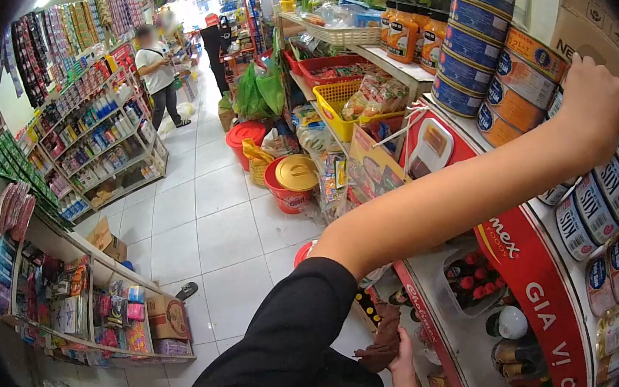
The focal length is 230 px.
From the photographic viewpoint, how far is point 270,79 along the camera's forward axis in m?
1.23

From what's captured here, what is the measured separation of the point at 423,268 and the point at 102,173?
278.7 cm

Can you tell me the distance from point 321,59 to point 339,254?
1179 millimetres

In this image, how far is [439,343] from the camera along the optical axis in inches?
15.42

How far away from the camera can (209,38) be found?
1.97 m

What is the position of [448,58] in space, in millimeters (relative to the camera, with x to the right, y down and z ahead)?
(179, -178, 218)

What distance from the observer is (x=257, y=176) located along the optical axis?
177.5 cm

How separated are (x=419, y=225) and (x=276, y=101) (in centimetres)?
140.2

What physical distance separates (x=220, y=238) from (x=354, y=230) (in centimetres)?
161.5

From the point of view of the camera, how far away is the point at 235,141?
171.7 cm

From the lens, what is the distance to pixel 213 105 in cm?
292.4

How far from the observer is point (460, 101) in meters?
0.24

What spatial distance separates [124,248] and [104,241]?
0.41m

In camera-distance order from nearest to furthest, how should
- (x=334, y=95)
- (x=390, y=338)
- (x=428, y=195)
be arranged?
(x=428, y=195) → (x=390, y=338) → (x=334, y=95)

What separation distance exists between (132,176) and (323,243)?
101.49 inches

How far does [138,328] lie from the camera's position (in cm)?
78.7

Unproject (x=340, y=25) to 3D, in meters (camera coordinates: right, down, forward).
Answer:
(0.066, -0.373, 0.404)

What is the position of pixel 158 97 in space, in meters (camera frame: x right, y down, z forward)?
(-1.820, -1.162, 2.139)

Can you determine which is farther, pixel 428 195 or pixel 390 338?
pixel 390 338

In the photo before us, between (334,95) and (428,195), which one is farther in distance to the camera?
(334,95)

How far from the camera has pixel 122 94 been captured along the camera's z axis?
1.39m

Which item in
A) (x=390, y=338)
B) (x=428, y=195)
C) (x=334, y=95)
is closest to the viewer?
(x=428, y=195)
